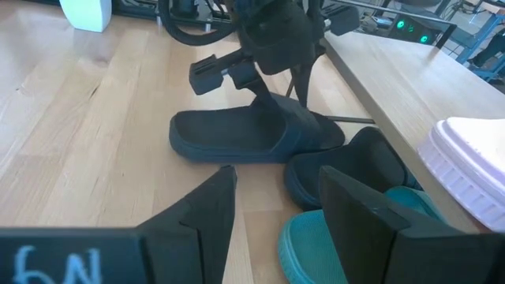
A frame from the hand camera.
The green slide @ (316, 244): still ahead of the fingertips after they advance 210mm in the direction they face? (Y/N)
N.
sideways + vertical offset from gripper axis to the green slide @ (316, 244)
Right: 2in and down: 5in.
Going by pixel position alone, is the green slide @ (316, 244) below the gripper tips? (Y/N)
Y.
